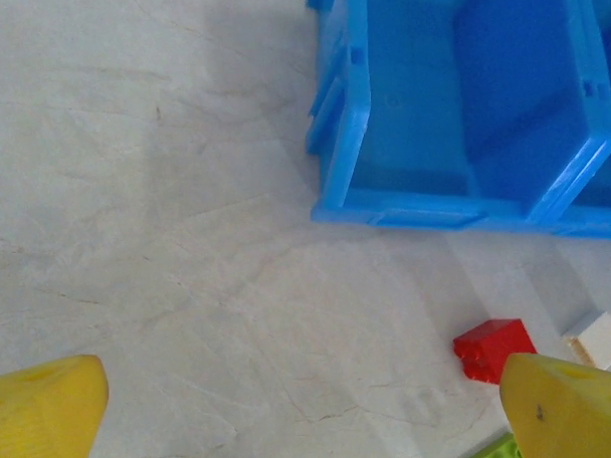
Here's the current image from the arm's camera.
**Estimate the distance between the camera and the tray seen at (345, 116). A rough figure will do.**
0.20 meters

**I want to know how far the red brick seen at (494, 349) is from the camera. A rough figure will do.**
0.27 meters

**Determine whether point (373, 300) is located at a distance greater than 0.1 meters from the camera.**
yes

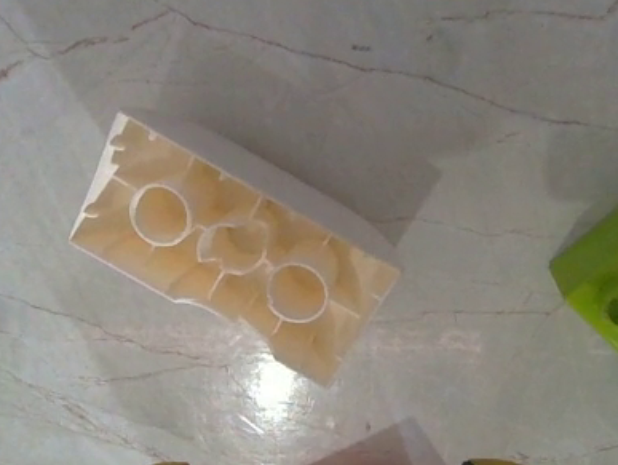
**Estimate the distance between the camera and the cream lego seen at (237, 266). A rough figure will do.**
0.13 meters

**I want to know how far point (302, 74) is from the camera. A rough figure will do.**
0.14 meters

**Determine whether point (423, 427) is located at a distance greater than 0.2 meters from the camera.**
no

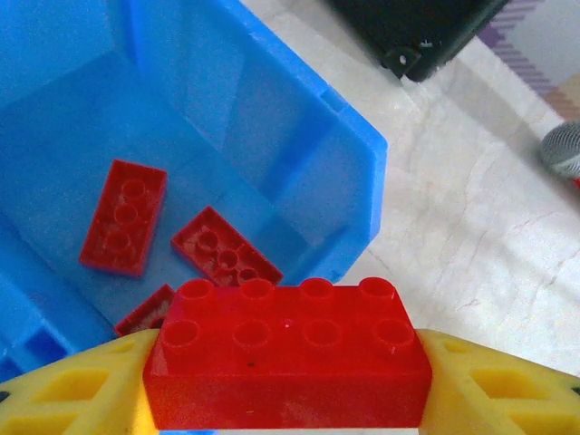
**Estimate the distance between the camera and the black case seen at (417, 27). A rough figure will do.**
0.28 meters

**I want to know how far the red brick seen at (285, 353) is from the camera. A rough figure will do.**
0.08 meters

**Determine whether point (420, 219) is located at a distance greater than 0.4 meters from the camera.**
no

